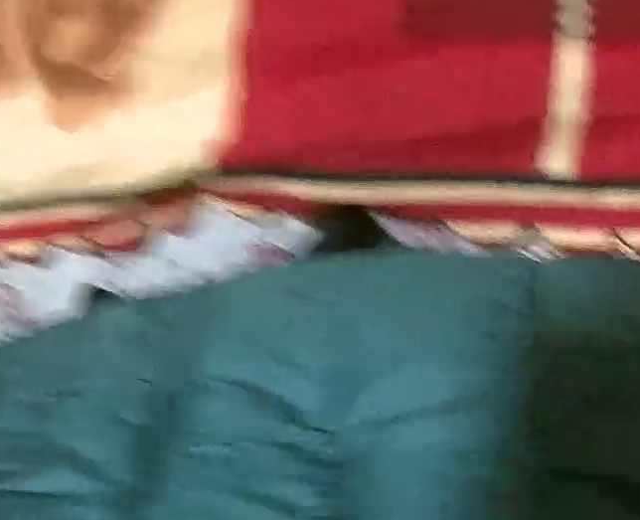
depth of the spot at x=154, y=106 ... 27.7 cm.
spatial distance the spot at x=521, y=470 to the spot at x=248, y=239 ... 19.7 cm.
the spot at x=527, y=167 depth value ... 23.5 cm.
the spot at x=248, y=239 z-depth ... 28.8 cm.
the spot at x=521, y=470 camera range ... 11.2 cm.
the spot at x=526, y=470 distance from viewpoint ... 11.2 cm.
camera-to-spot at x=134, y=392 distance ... 17.1 cm.
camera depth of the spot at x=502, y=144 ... 23.5 cm.
